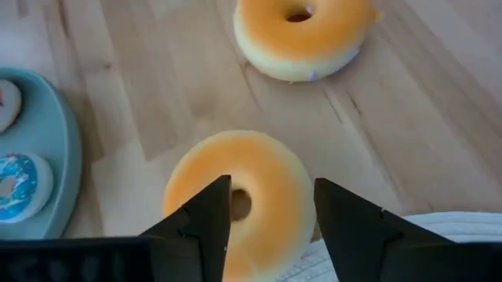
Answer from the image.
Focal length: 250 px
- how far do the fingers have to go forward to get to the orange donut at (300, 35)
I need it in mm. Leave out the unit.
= 59
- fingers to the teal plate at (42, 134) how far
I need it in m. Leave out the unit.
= 0.201
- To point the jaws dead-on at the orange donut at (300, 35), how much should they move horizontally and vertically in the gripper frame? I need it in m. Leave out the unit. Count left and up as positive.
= -0.017, 0.064
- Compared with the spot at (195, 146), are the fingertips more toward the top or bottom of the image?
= bottom
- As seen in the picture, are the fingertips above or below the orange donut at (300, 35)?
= below
